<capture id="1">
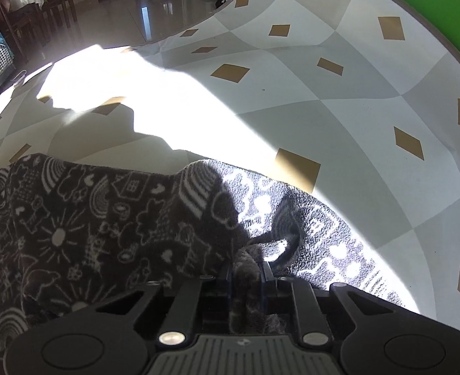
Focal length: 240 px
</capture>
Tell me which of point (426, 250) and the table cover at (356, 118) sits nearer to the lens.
point (426, 250)

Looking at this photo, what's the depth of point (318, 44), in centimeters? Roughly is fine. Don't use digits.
thirty-nine centimetres

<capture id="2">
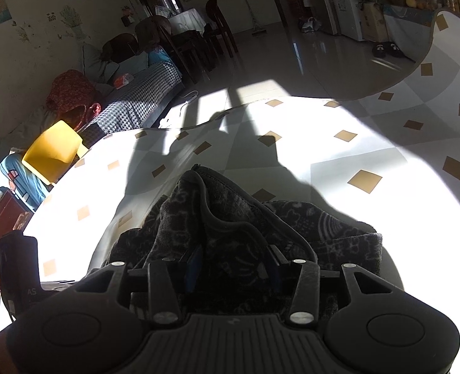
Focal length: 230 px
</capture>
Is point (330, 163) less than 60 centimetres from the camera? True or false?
true

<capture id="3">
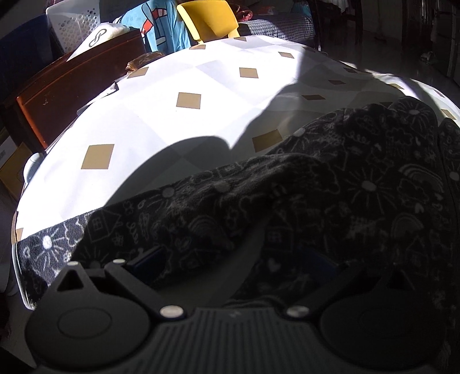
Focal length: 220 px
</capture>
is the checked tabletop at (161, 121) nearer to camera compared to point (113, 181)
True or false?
false

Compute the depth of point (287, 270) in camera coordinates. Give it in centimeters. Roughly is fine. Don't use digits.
fourteen centimetres

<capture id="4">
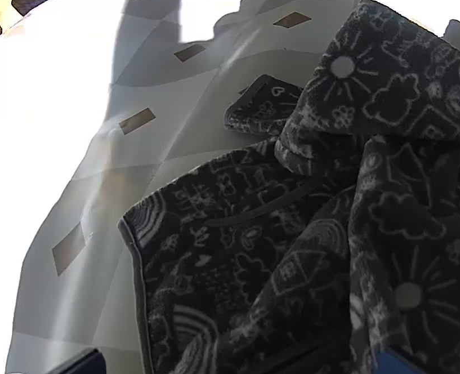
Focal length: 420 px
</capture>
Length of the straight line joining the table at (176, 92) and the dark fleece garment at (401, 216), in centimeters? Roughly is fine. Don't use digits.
thirty-six centimetres

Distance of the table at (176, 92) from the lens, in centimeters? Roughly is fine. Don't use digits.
fifty centimetres

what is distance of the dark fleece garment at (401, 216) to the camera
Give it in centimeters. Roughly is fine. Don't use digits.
twenty centimetres

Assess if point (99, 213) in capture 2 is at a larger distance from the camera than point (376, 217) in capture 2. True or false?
true

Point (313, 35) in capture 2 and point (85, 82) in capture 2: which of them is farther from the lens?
point (313, 35) in capture 2

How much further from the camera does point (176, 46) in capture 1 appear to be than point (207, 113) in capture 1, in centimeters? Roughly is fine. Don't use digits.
twenty-three centimetres

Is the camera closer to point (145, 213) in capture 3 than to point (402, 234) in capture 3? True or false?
false

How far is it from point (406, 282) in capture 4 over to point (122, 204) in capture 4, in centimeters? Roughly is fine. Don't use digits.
twenty-five centimetres

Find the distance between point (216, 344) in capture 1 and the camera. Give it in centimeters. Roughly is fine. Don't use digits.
five centimetres

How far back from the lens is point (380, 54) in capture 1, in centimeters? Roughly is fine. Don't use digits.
thirty-one centimetres

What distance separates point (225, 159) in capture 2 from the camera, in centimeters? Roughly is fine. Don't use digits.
forty-six centimetres

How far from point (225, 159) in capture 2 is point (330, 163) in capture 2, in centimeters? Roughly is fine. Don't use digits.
twenty-one centimetres

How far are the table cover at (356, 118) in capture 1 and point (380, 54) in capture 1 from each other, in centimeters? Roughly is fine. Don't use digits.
eighteen centimetres

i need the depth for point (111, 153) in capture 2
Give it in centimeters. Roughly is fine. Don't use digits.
sixty-eight centimetres

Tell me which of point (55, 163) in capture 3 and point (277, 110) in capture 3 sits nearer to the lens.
point (55, 163) in capture 3

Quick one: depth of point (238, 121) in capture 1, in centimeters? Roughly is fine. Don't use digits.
twenty-five centimetres

